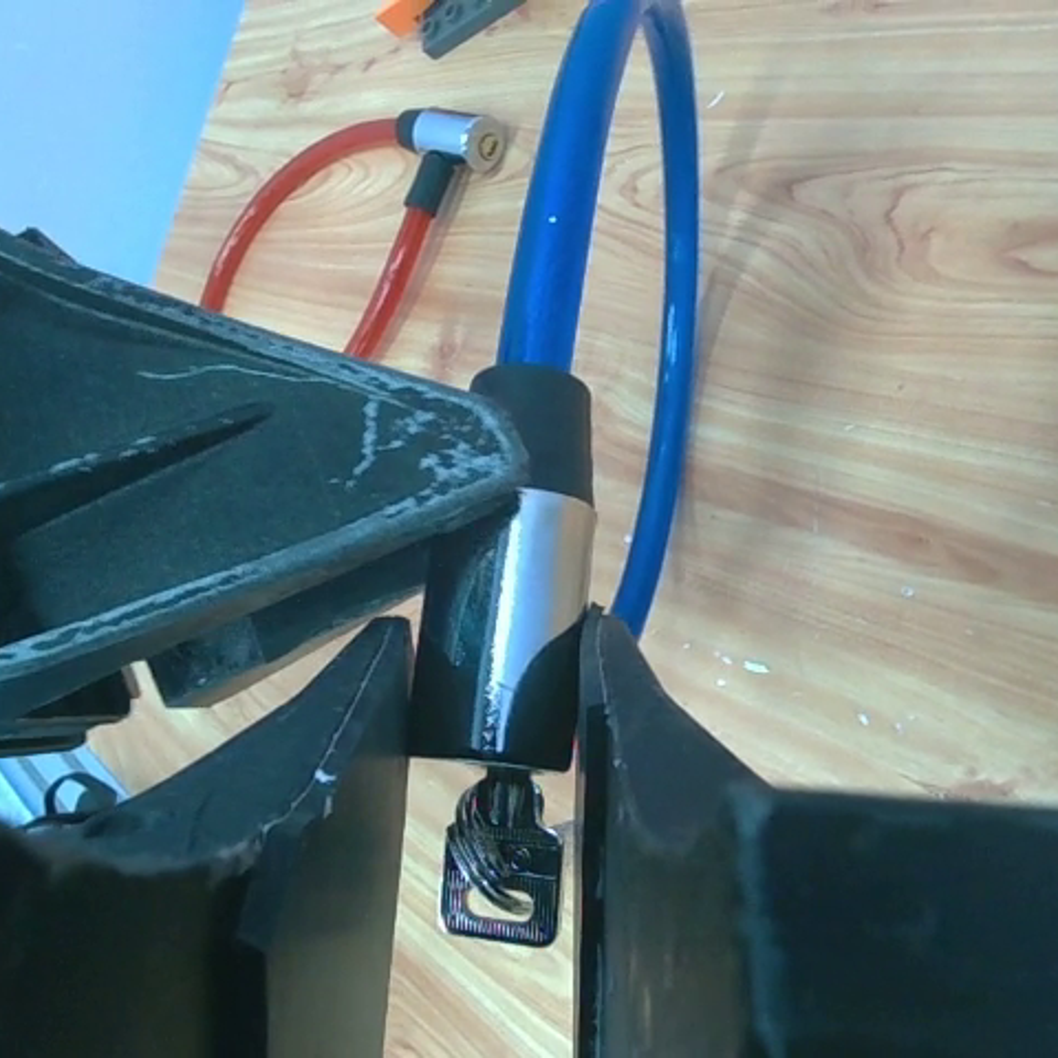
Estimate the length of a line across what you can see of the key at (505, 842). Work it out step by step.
Physical span ≈ 2.3 cm
Edges: (496, 939), (513, 768)
Span in the image = √((513 − 496)² + (939 − 768)²) = 172 px
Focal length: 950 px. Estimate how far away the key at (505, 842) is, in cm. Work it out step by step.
Distance from the camera = focal length × physical span / span in the image = 950 × 2.3 / 172 = 12.7 cm
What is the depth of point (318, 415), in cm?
12.8
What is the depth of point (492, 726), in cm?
12.7
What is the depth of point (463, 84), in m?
0.470
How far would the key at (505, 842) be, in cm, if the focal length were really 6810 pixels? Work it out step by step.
Distance from the camera = focal length × physical span / span in the image = 6810 × 2.3 / 172 = 91.1 cm
